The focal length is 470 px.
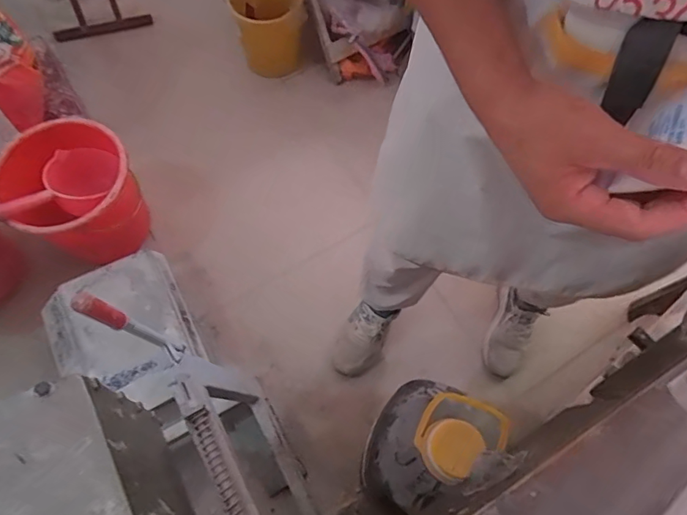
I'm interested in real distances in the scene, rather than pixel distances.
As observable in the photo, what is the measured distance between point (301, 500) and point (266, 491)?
0.139 meters

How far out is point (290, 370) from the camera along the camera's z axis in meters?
1.261

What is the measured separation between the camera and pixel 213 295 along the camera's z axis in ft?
4.485

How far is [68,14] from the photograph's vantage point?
6.286 feet

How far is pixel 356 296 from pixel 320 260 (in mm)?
154

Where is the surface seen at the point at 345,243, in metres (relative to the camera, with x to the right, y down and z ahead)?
(0.006, -0.040, 1.379)

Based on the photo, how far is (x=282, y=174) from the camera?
5.604 ft

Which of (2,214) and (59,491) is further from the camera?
(2,214)

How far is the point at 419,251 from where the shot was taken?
78.1cm

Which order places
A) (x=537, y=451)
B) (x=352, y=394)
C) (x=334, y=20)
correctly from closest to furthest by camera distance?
(x=537, y=451)
(x=352, y=394)
(x=334, y=20)

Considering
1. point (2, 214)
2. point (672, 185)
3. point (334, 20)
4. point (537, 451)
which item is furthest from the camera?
point (334, 20)

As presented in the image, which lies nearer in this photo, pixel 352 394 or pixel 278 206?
pixel 352 394

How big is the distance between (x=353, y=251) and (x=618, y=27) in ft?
3.464

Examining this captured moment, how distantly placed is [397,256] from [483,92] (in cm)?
51.9

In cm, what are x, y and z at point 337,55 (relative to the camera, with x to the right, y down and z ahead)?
(-2.2, -69.7, 162.6)

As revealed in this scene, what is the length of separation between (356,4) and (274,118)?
18.10 inches

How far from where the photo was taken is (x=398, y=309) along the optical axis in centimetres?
117.9

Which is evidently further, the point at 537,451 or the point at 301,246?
the point at 301,246

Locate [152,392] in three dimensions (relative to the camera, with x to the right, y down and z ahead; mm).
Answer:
(-281, 198, 679)

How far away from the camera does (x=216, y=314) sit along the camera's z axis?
1.329 meters

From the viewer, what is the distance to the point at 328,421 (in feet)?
3.917

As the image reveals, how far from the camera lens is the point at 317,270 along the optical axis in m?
1.381

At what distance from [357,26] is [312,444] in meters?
1.288
